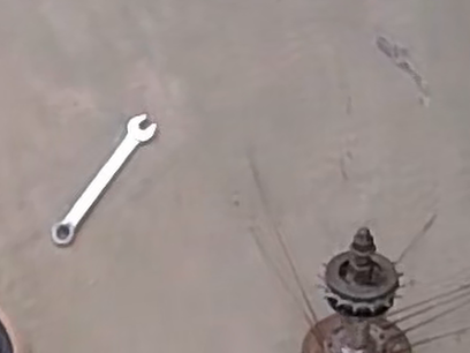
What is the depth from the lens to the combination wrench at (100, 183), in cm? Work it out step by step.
Opposite edges: (150, 118), (53, 242)
Physical size across the line of sight ≈ 14.8 cm
Apparent size = sqrt((150 - 53)^2 + (242 - 118)^2) = 157 px
Focal length ≈ 850 px
Distance = focal length * physical size / apparent size = 850 * 14.8 / 157 = 80.1 cm
